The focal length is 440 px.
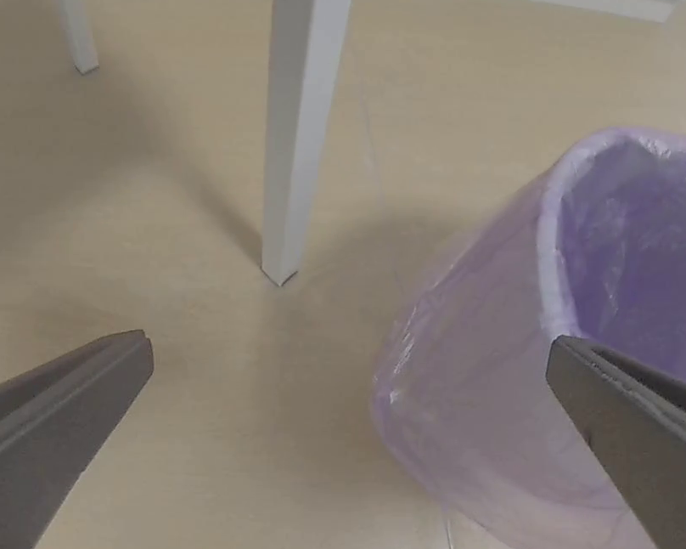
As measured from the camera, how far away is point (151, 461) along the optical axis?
0.340 meters

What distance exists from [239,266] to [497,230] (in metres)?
0.263

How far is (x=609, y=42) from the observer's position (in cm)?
69.2

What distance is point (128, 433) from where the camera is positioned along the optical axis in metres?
0.345

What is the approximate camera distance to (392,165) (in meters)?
0.492

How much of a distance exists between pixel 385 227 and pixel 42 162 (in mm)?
378

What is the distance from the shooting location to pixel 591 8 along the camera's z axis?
0.727 m

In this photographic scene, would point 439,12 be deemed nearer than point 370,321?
No

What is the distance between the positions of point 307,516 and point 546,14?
2.825 feet

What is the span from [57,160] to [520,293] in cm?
46.6

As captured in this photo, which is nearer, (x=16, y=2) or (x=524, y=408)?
(x=524, y=408)

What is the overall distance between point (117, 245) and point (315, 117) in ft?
0.913

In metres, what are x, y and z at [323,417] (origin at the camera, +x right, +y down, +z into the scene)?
(-0.016, 0.120, 0.378)

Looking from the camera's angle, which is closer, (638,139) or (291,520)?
(638,139)

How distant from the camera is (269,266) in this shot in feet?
1.286

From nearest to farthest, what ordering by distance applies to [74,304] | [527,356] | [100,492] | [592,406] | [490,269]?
[592,406]
[527,356]
[490,269]
[100,492]
[74,304]

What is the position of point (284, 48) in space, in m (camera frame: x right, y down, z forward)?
(-0.026, -0.097, 0.173)

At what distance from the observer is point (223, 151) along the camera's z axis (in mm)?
461

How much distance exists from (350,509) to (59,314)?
11.50 inches

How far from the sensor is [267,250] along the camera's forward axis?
0.366m

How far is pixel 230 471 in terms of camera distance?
13.77 inches

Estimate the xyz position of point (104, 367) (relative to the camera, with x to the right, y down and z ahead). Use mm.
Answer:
(-47, 21, 86)

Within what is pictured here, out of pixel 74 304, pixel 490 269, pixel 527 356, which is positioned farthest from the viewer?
pixel 74 304
